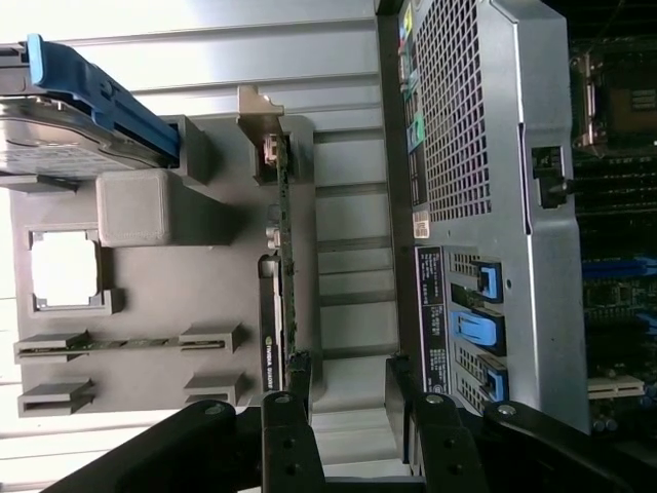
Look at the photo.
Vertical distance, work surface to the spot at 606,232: 0.0 cm.
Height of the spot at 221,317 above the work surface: 1.5 cm.
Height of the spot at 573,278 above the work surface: 16.2 cm.
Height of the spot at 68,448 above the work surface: 1.9 cm.
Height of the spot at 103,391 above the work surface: 2.4 cm.
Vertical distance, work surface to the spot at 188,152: 5.1 cm.
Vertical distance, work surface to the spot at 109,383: 2.3 cm.
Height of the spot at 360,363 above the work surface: 0.0 cm.
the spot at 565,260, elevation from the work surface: 16.3 cm.
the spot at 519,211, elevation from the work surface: 15.9 cm.
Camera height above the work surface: 29.7 cm.
